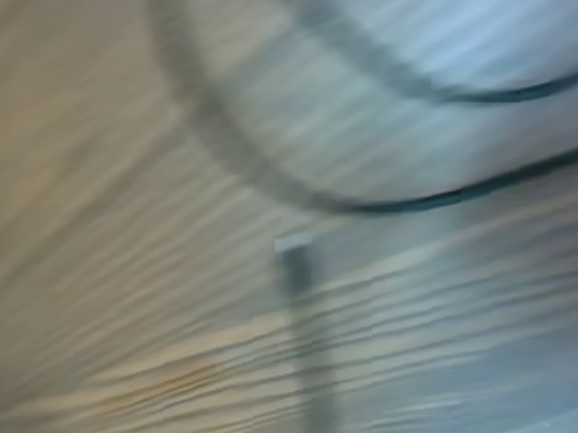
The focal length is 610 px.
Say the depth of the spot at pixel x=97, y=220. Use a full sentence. The spot at pixel x=97, y=220 has a depth from the camera of 320 millimeters.
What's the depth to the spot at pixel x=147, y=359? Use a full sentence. Relative to the camera, the spot at pixel x=147, y=359 sits at a depth of 326 millimeters.
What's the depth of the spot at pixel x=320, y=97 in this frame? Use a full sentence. The image puts the spot at pixel x=320, y=97 at a depth of 274 millimeters.
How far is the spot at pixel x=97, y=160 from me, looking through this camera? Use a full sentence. The spot at pixel x=97, y=160 lies at roughly 314 millimeters from the camera.
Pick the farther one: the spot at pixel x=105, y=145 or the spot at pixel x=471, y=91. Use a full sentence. Given the spot at pixel x=105, y=145 and the spot at pixel x=471, y=91, the farther one from the lens is the spot at pixel x=105, y=145.
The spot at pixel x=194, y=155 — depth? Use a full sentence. From the look of it, the spot at pixel x=194, y=155 is 297 millimeters from the camera.
